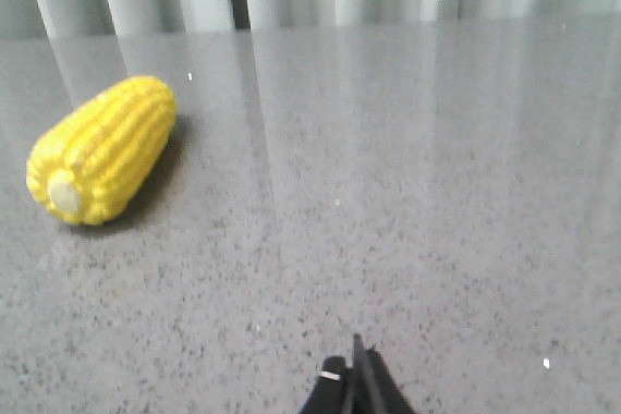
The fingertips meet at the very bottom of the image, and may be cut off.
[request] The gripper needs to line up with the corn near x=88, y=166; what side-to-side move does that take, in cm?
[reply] 13.0cm to the left
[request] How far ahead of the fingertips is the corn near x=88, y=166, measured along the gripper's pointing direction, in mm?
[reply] 164mm
